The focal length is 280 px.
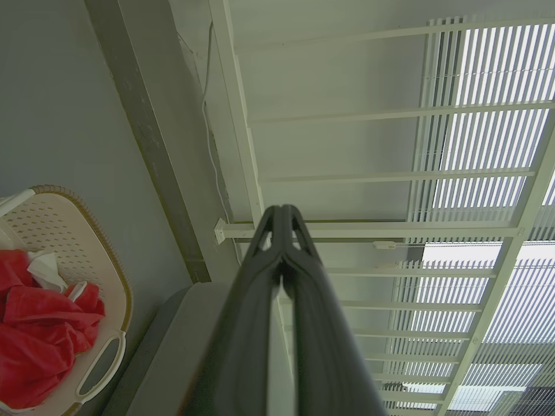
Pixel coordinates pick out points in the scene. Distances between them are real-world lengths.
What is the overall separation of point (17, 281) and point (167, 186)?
0.448m

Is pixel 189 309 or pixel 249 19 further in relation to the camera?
pixel 249 19

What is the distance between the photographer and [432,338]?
1.255 meters

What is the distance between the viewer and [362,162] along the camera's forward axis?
3.510 feet

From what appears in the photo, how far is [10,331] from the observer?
334 mm

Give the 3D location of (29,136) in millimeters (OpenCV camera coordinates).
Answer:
(-410, -119, 439)

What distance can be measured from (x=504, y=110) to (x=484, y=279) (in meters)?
0.664

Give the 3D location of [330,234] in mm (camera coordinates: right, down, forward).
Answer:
(181, 92, 985)

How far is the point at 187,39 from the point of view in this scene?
2.719ft

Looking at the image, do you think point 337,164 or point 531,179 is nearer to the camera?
point 531,179

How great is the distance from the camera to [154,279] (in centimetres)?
76.7

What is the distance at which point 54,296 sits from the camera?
0.384 meters

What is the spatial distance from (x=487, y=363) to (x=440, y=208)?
106.3 cm

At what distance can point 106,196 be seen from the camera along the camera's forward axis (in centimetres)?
60.4

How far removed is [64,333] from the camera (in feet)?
1.235

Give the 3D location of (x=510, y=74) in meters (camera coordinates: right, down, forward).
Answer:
(0.612, -0.352, 0.722)

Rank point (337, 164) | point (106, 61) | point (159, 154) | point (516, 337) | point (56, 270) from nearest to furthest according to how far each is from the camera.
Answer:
point (56, 270) → point (106, 61) → point (159, 154) → point (337, 164) → point (516, 337)

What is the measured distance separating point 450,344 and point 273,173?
1.123 meters

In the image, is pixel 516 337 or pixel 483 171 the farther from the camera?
pixel 516 337

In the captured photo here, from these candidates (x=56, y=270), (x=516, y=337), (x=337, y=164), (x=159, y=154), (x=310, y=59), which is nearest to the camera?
(x=56, y=270)

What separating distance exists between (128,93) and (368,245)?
1.039 metres

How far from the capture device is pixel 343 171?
43.43 inches

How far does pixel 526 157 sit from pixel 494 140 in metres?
0.108
